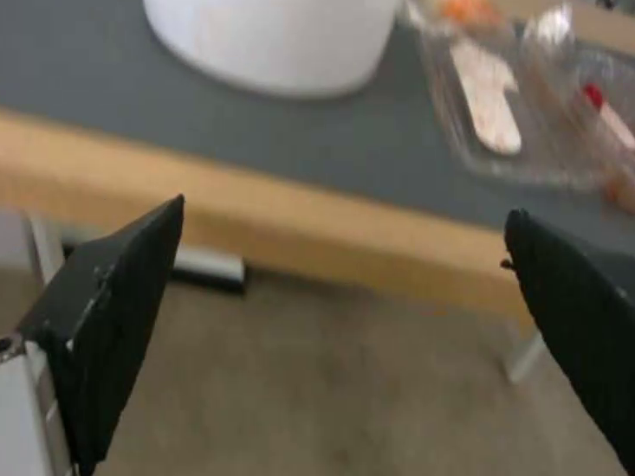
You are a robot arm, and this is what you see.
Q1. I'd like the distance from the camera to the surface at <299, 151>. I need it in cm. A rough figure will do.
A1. Maybe 25 cm.

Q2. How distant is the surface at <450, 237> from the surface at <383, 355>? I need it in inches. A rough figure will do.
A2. Roughly 37 in in a straight line.

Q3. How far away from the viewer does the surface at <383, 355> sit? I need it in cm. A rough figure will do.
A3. Depth: 114 cm.

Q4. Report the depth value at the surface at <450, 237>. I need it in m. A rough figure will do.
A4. The camera is 0.23 m from the surface at <450, 237>.

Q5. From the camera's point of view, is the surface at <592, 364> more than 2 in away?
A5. Yes

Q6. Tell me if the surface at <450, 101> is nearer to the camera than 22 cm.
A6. No

